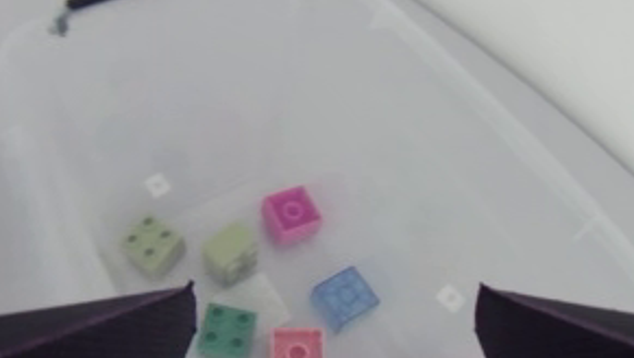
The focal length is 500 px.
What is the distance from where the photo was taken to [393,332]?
32.1 centimetres

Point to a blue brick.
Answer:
(343, 300)

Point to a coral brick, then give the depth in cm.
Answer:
(299, 356), 28.4 cm

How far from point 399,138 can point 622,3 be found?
30.5 cm

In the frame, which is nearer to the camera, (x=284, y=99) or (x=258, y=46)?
(x=258, y=46)

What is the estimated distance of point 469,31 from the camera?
538mm

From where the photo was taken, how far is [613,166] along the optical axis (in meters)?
0.448

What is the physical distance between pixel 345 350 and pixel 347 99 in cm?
15.9

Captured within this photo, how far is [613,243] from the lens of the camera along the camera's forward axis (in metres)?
0.175

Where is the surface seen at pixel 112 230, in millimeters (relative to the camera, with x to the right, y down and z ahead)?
(-148, 37, 336)

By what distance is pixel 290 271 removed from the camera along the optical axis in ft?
1.108

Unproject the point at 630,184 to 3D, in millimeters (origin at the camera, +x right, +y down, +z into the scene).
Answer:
(321, 7, 437)

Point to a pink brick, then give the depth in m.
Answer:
[293, 212], 0.345 m

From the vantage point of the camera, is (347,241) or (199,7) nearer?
(199,7)

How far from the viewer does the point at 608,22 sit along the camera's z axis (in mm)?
404

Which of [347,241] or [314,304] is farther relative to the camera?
[347,241]

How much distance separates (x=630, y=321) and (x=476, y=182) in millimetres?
175

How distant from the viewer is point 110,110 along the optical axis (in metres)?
0.256

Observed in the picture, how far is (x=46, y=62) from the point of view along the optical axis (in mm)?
209

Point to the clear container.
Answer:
(103, 90)

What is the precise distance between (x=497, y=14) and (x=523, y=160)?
14.20 inches
